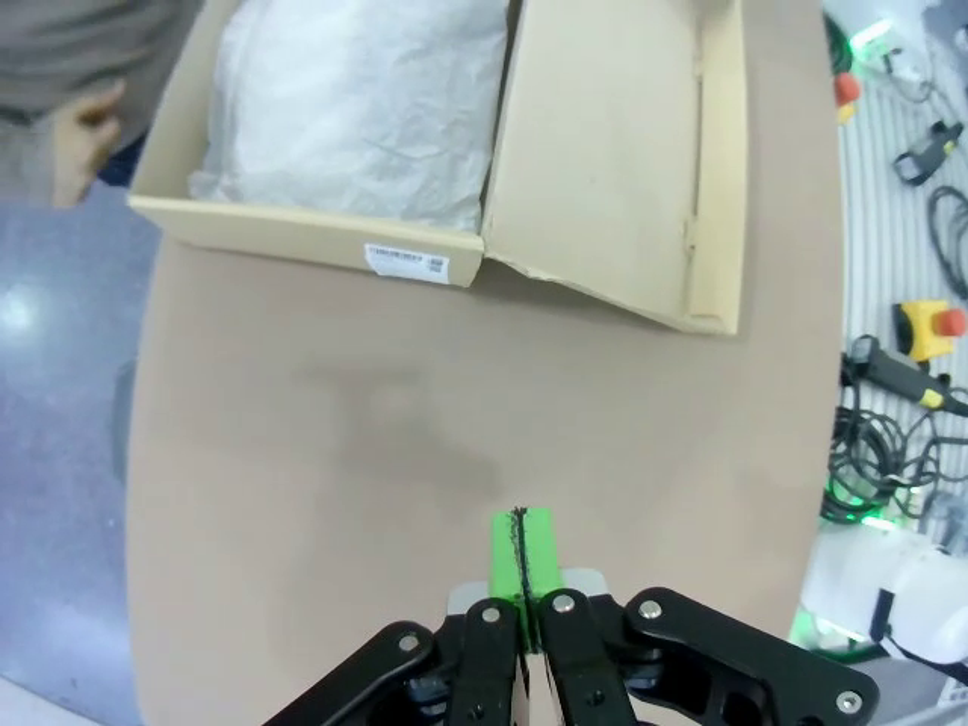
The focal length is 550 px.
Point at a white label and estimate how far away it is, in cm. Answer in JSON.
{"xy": [410, 262], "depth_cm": 32.4}
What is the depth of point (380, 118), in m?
0.314
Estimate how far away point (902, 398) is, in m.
0.595
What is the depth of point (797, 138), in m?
0.443
